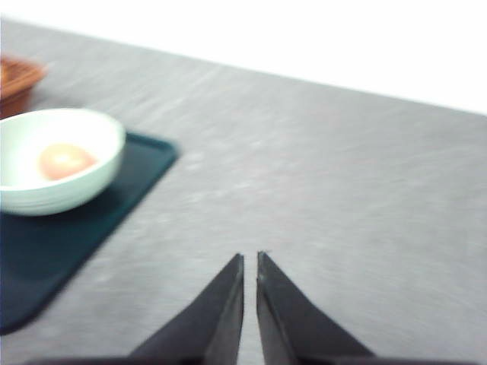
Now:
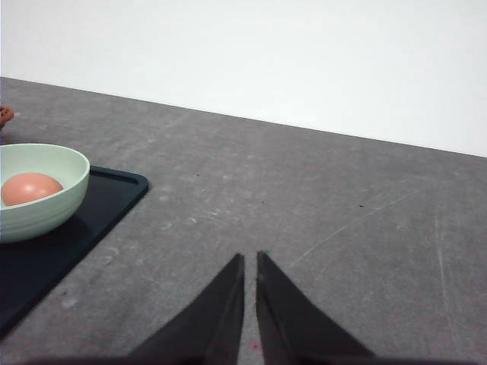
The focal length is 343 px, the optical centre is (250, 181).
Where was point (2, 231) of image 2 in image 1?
[39, 206]
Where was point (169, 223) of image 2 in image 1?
[198, 195]
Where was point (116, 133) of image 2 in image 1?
[145, 91]
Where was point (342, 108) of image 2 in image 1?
[384, 64]
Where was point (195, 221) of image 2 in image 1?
[224, 194]
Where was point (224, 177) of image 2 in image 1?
[255, 144]
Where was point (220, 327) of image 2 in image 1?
on the gripper
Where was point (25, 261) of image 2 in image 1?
[62, 233]
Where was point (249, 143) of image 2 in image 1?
[281, 104]
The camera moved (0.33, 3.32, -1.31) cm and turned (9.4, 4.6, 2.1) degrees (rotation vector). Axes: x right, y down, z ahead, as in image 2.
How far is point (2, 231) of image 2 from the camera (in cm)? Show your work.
Same point in image 1: (39, 206)
Lens distortion: small
With the camera's turn undone = (39, 206) rotated by (-9.4, -4.6, -2.1) degrees = (-6, 276)
Disparity in y = 276 - 231 = 45 px
Pixels from centre = 276 - 181 = 95 px
Depth = (focal length * move down - pixels from centre * move ahead) / disparity = (343 * 3.32 - 95 * (-1.31)) / 45 = (1138.76 - (-124.45)) / 45 = 1263.21 / 45 = 28.1 cm
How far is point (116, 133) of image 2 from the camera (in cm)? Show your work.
Same point in image 1: (145, 91)
Lens distortion: small
With the camera's turn undone = (145, 91) rotated by (-9.4, -4.6, -2.1) degrees = (115, 152)
Disparity in y = 152 - 133 = 19 px
Pixels from centre = 152 - 181 = -29 px
Depth = (focal length * move down - pixels from centre * move ahead) / disparity = (343 * 3.32 - (-29) * (-1.31)) / 19 = (1138.76 - 37.99) / 19 = 1100.77 / 19 = 57.9 cm
